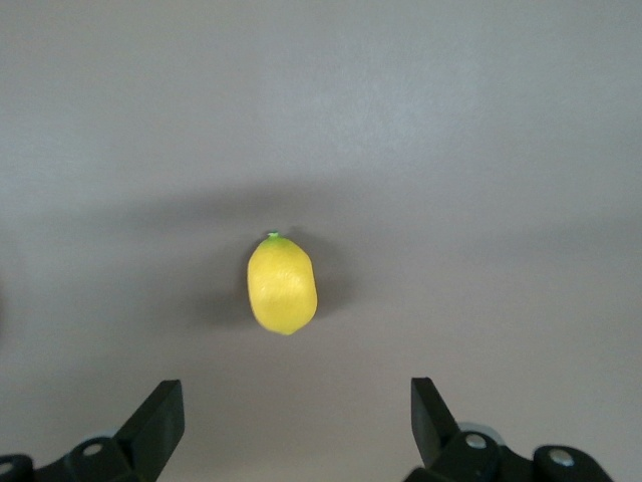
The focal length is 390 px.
Is the spot at [523, 64] farther from the camera than the spot at [62, 426], or is it the other way around? The spot at [62, 426] lies farther out.
Determine whether the spot at [420, 446] is positioned farther from the camera than the spot at [514, 77]. Return a boolean. False
How far does the spot at [352, 111] sit from the spot at [420, 446]? Just about 11.4 inches.
How far off is the spot at [550, 251] from whoever took this picture? I'd estimate 15.2 inches.
distance the spot at [514, 77] and the spot at [550, 251] Approximately 6.7 inches.
What's the camera's distance to the spot at [28, 216]? Depth: 14.4 inches.
what's the real distance the spot at [523, 64] to the spot at [62, 426] It's about 23.1 inches.
What's the camera depth reading for the spot at [352, 111]? 13.9 inches, roughly.
